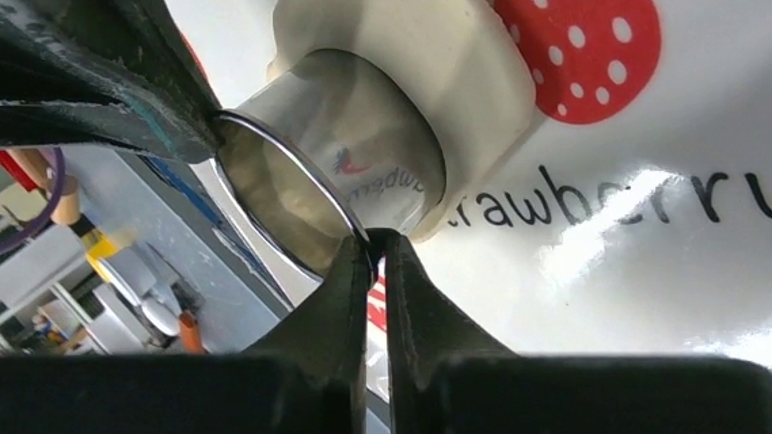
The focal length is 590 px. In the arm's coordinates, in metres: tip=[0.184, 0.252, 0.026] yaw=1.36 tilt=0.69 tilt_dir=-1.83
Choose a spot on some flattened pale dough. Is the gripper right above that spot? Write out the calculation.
Flattened pale dough: at (430, 6)
Going straight down, the gripper lands at: (419, 209)
Gap right in the image ≈ -0.002 m
Gap up in the image ≈ 0.060 m
Image right, in the arm's axes = (cos(yaw), sin(yaw)) = (cos(1.36), sin(1.36)) = (0.209, 0.978)
Image up, in the arm's axes = (-sin(yaw), cos(yaw)) = (-0.978, 0.209)
Move = gap right × image right + gap up × image up = -0.002 × (0.209, 0.978) + 0.060 × (-0.978, 0.209) = (-0.059, 0.011) m
New position = tip + move = (0.184, 0.252) + (-0.059, 0.011) = (0.125, 0.263) m
Length of the move = √((-0.059)² + 0.011²) = 0.060 m
Lined up (within 0.02 m)? 0.060 ≥ 0.02, so no
